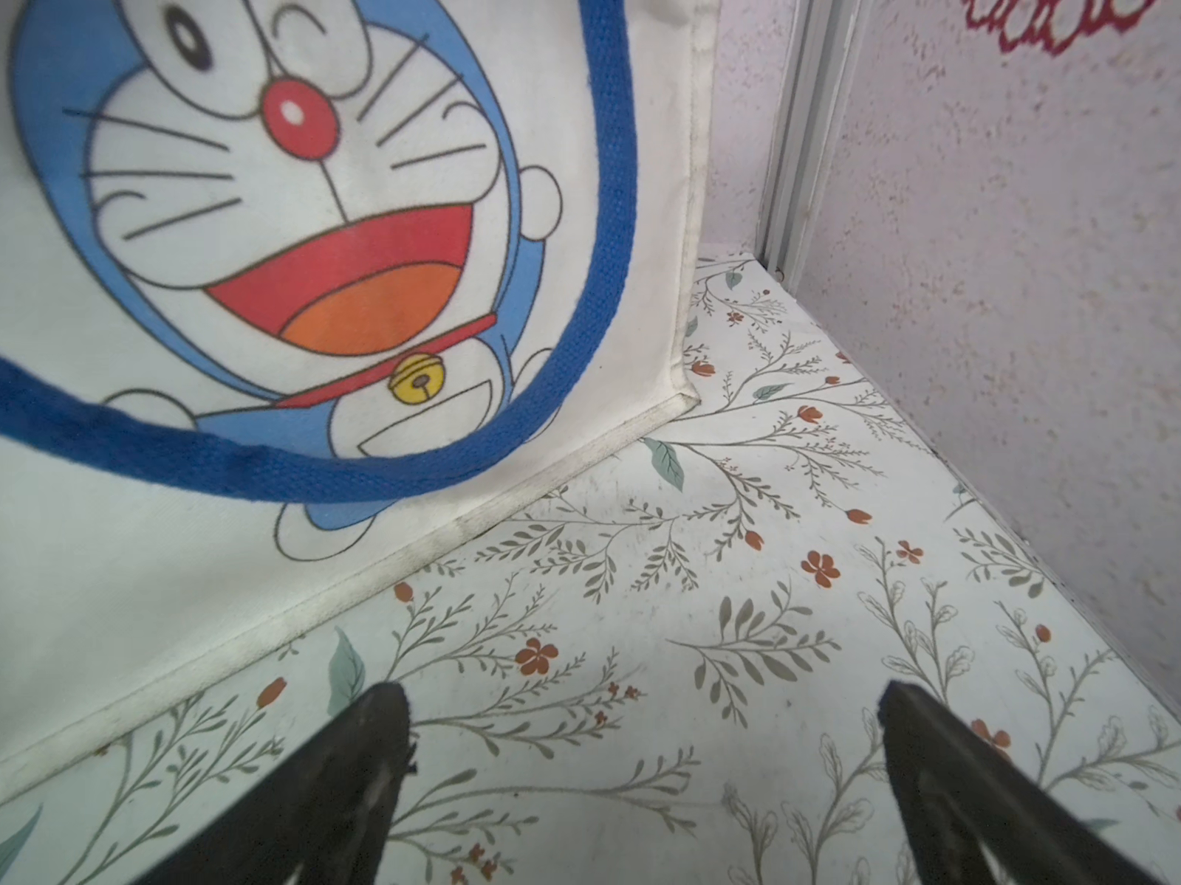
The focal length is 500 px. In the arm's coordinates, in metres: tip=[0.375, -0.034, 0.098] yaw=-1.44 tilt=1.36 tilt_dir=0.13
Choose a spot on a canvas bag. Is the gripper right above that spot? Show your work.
Canvas bag: at (320, 234)
Spot straight below the gripper: (643, 856)
Offset right in the image ~ -0.094 m
Offset up in the image ~ 0.098 m
Image right, in the arm's axes = (cos(yaw), sin(yaw)) = (cos(-1.44), sin(-1.44)) = (0.130, -0.991)
Image up, in the arm's axes = (-sin(yaw), cos(yaw)) = (0.991, 0.130)
Move = offset right * image right + offset up * image up = -0.094 * (0.130, -0.991) + 0.098 * (0.991, 0.130) = (0.085, 0.106) m
Goal = tip + move = (0.375, -0.034) + (0.085, 0.106) = (0.460, 0.072) m
Length of the move = sqrt(0.085**2 + 0.106**2) = 0.136 m
Lined up (within 0.02 m)? 0.136 >= 0.02, so no
